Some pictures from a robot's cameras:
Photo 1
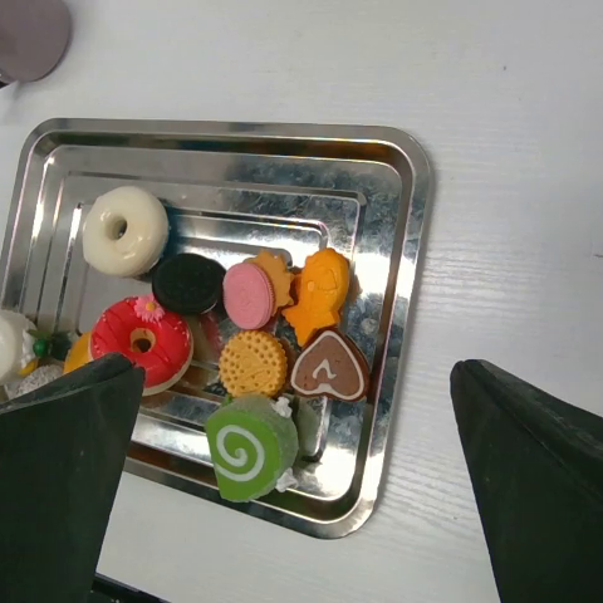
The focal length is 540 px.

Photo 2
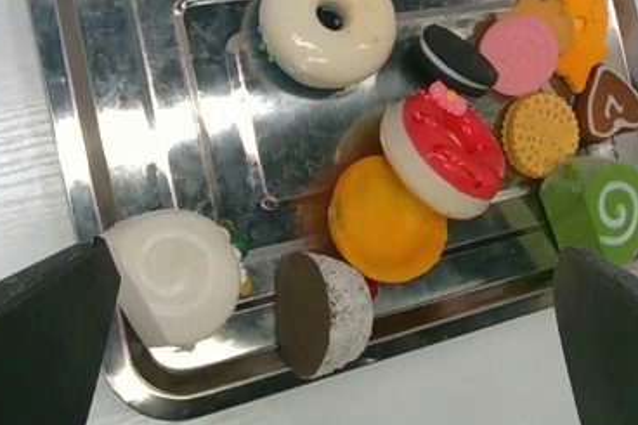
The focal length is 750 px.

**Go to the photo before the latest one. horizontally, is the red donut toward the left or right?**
left

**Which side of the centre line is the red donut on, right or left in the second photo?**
right

